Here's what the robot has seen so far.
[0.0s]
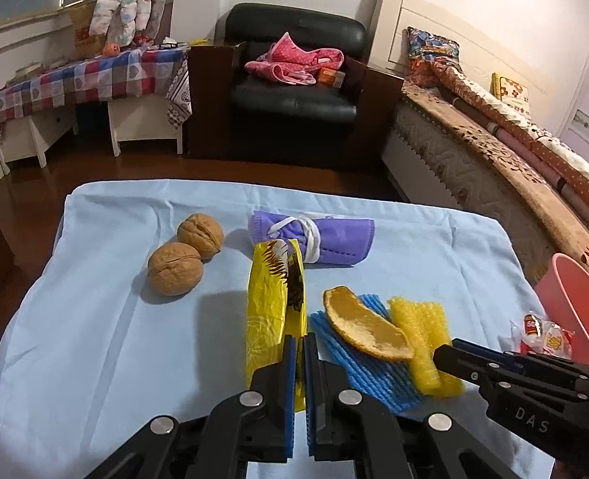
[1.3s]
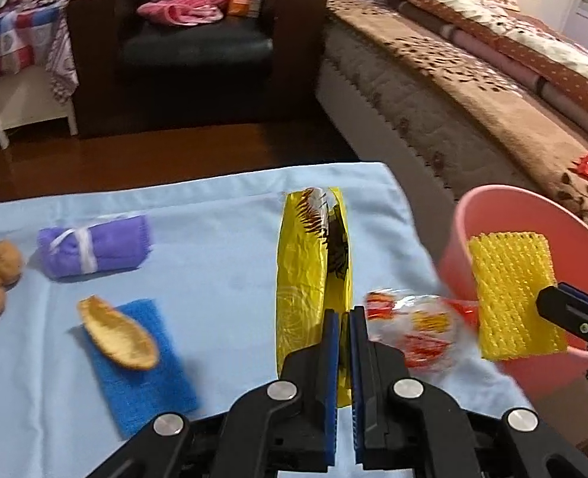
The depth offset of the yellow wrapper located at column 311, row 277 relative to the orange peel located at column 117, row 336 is -8.0 centimetres.
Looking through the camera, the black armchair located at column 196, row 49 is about 110.3 centimetres away.
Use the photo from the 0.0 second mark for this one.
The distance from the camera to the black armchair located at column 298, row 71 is 122.9 centimetres.
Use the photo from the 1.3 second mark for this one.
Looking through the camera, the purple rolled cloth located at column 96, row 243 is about 25.3 centimetres away.
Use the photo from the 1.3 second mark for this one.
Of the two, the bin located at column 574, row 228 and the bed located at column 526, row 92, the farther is the bed.
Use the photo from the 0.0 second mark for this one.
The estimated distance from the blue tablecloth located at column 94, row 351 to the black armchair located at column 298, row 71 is 141.4 centimetres.
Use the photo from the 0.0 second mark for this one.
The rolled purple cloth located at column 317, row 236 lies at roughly 21.9 centimetres from the camera.
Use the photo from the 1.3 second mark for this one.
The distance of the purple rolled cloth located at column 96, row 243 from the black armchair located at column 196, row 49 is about 108.4 centimetres.
